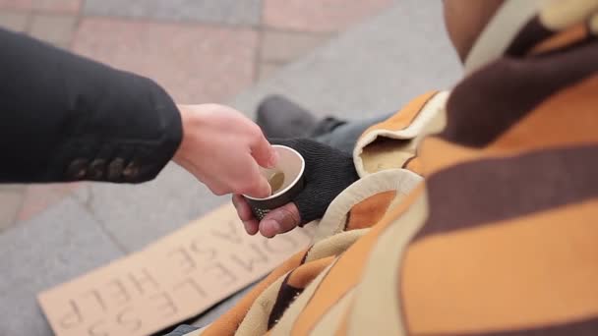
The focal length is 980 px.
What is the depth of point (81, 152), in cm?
87.4
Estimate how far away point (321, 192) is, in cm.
113.8
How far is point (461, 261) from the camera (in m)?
0.751
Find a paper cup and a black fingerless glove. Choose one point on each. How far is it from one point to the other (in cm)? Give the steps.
Paper cup: at (286, 186), depth ~ 114.7 cm
Black fingerless glove: at (320, 175), depth ~ 114.7 cm
Gap in the image plane ~ 4.1 cm
Depth gap = 114.7 - 114.7 = 0.0 cm
Distance = sqrt(gap in the image plane**2 + depth gap**2) = sqrt(4.1**2 + 0.0**2) = 4.1 cm
